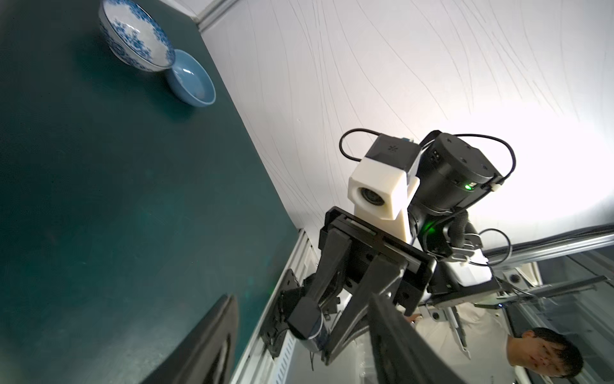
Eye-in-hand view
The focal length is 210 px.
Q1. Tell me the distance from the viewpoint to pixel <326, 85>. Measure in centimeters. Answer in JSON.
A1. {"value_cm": 63.5}

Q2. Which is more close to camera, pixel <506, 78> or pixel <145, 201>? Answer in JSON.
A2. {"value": "pixel <145, 201>"}

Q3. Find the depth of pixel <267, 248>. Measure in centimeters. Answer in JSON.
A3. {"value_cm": 56.8}

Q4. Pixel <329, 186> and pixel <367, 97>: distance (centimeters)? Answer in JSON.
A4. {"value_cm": 27.9}

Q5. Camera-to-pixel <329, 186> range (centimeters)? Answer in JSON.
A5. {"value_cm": 72.0}

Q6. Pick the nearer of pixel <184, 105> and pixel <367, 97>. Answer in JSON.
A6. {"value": "pixel <184, 105>"}

